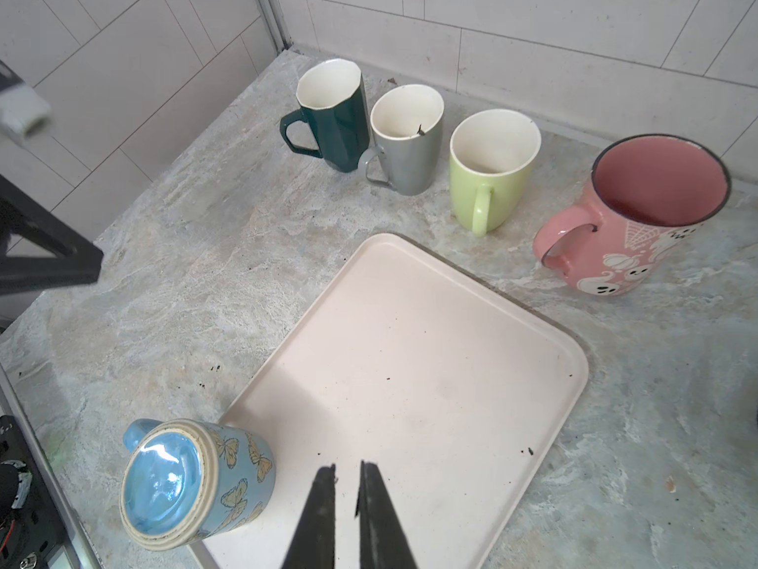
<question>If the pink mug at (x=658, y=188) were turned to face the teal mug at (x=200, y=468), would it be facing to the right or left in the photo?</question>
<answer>left</answer>
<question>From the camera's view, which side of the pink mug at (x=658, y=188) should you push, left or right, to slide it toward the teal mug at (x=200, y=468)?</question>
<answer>right</answer>
